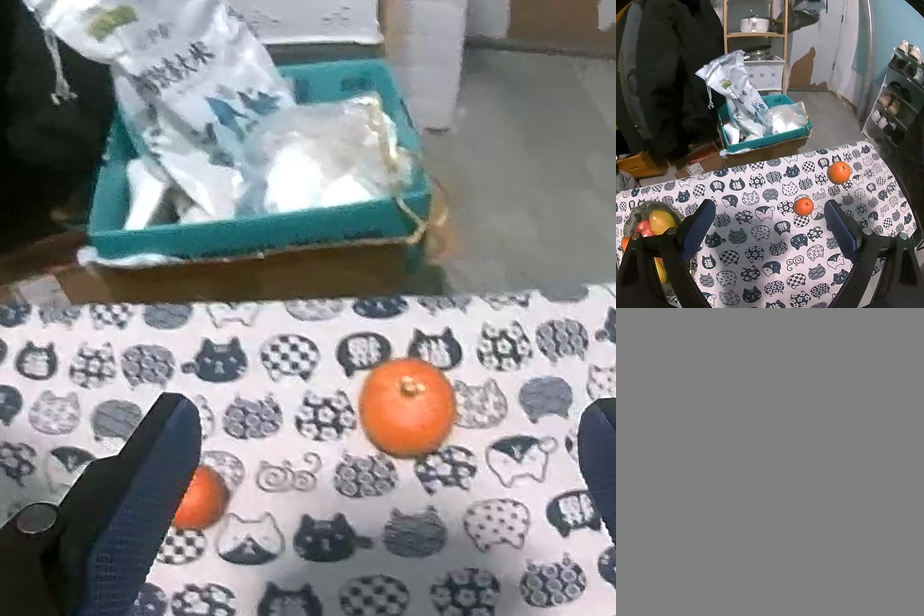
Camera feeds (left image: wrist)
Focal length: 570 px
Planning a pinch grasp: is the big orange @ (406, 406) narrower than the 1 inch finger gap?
No.
